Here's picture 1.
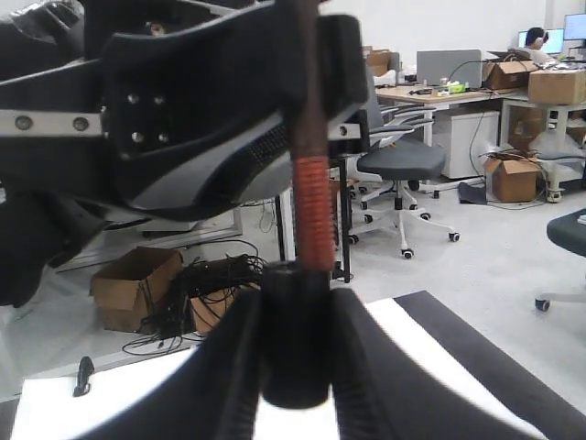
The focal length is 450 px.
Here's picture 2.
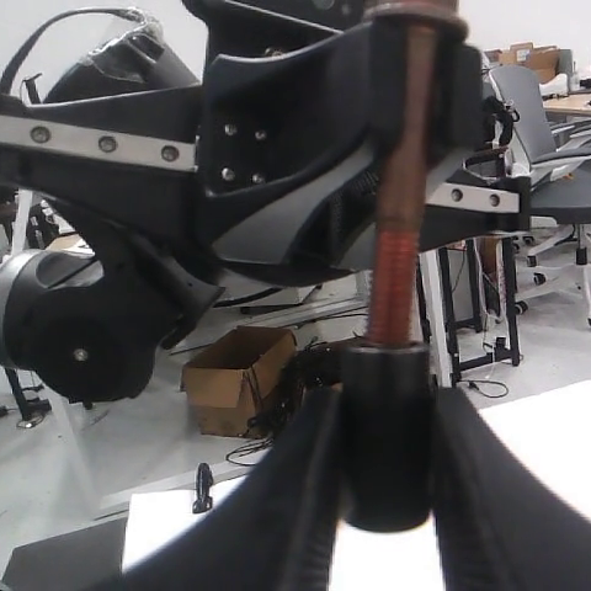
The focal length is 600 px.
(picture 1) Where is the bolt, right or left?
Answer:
Left
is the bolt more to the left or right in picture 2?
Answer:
Left
